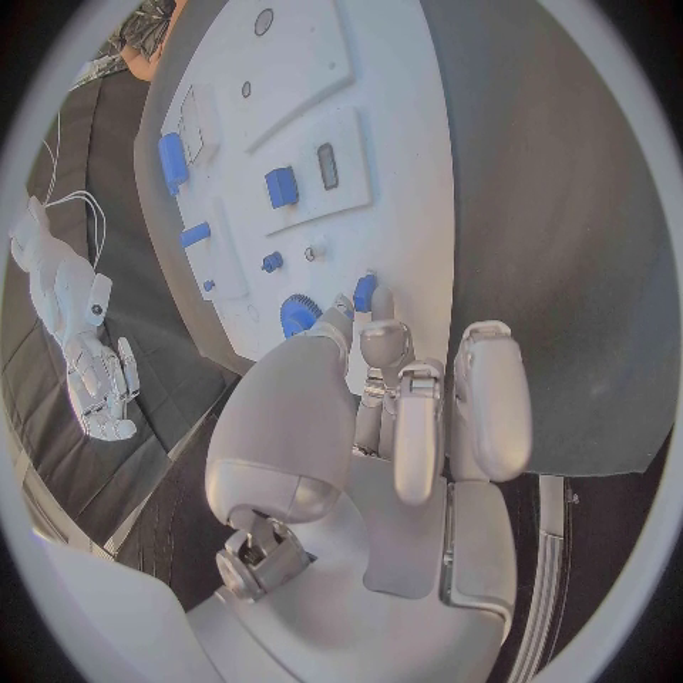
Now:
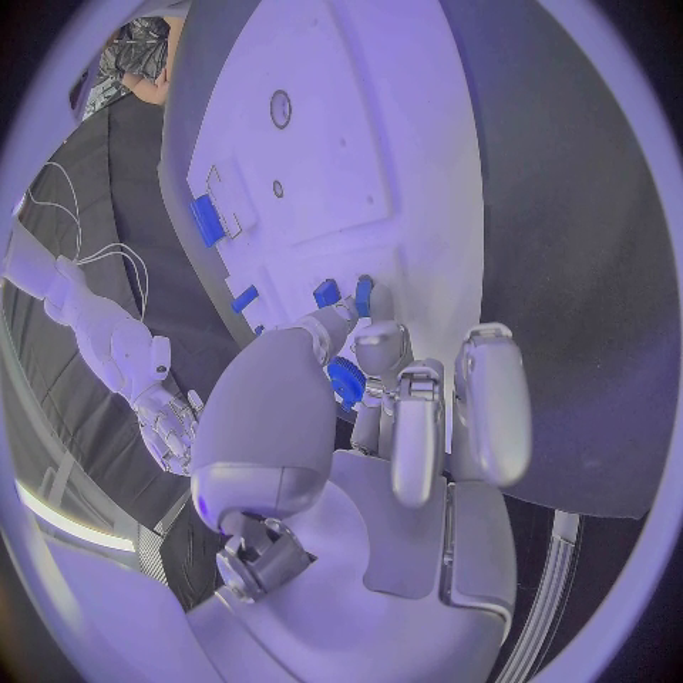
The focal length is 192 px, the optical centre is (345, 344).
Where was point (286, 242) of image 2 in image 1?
[246, 149]
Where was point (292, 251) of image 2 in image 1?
[250, 161]
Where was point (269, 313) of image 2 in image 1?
[219, 257]
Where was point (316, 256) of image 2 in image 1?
[274, 155]
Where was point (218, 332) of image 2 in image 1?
[174, 329]
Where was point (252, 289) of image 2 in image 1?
[204, 226]
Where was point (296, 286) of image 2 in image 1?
[250, 206]
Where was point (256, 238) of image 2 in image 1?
[217, 165]
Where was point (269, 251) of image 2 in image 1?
[227, 174]
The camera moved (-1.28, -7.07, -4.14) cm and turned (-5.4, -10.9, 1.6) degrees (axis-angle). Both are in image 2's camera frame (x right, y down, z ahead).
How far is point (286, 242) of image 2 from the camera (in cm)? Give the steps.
Match in image 1: (246, 149)
Lens distortion: too large to triangulate
Estimated depth ≈ 16.6 cm
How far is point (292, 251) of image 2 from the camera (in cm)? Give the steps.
Match in image 1: (250, 161)
Lens distortion: too large to triangulate
Estimated depth ≈ 17.5 cm
